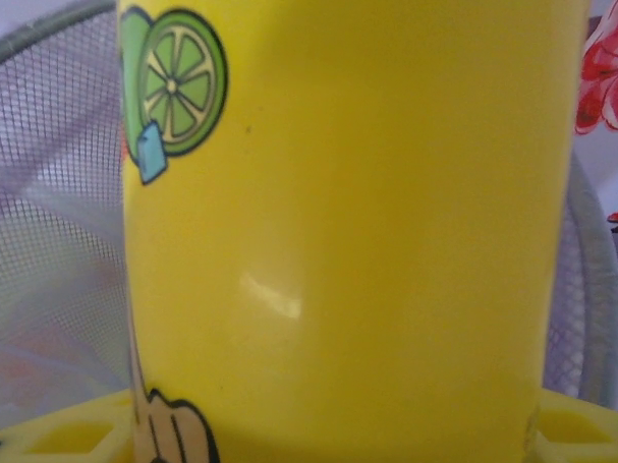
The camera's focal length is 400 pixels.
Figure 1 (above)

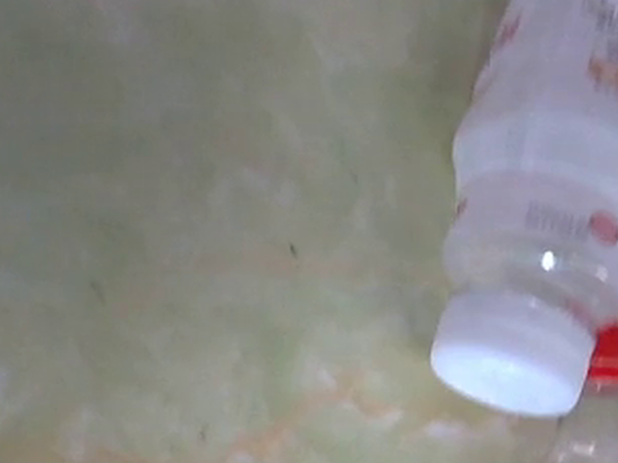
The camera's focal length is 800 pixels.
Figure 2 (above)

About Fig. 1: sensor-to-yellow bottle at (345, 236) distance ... 0.049 m.
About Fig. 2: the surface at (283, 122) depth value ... 0.219 m.
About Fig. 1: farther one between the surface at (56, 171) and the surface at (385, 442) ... The surface at (56, 171).
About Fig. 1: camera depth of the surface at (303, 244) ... 0.049 m.
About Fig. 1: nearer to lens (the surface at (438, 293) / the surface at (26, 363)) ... The surface at (438, 293).
